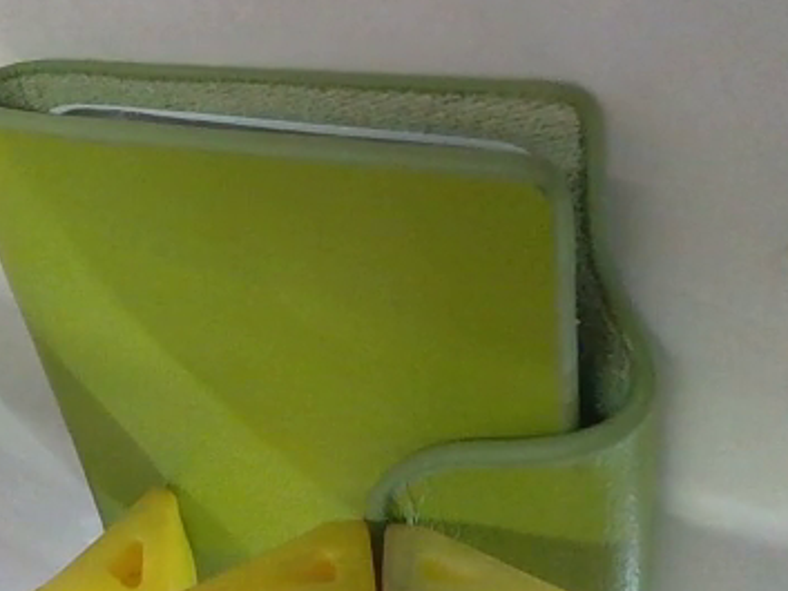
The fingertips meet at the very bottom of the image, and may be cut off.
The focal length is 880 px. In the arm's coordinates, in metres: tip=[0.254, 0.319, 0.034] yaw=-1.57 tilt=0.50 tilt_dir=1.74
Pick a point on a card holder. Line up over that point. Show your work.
Card holder: at (304, 322)
Spot straight below the gripper: (406, 525)
Error right in the picture ≈ -0.013 m
Error up in the picture ≈ 0.024 m
Picture right, in the arm's axes = (cos(yaw), sin(yaw)) = (cos(-1.57), sin(-1.57)) = (0.001, -1.000)
Picture up, in the arm's axes = (-sin(yaw), cos(yaw)) = (1.000, 0.001)
Move = error right · picture right + error up · picture up = -0.013 · (0.001, -1.000) + 0.024 · (1.000, 0.001) = (0.024, 0.013) m
Target = tip + move = (0.254, 0.319) + (0.024, 0.013) = (0.278, 0.332) m
Distance to move = √(0.024² + 0.013²) = 0.027 m
Lined up to begin with (within 0.02 m)? 0.027 ≥ 0.02, so no
